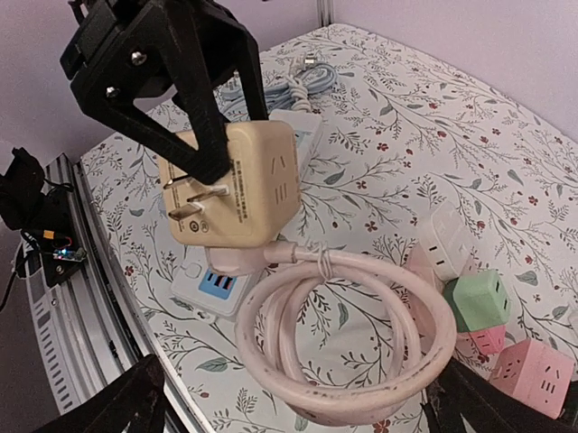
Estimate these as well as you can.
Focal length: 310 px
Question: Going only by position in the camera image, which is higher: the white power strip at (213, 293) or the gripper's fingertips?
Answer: The white power strip at (213, 293) is higher in the camera image.

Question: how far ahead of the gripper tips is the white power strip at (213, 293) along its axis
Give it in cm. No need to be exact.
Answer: About 17 cm, forward only.

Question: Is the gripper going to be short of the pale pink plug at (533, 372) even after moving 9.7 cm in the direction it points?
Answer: No

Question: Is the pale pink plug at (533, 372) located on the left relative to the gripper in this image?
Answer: No

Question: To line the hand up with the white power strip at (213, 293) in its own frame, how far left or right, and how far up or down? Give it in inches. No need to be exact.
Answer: Move the gripper 3 in left and 4 in down.

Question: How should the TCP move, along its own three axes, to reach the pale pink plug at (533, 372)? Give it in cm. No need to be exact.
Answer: The fingertips will meet the pale pink plug at (533, 372) after a gripper-frame move of 20 cm right, 11 cm down and 4 cm forward.

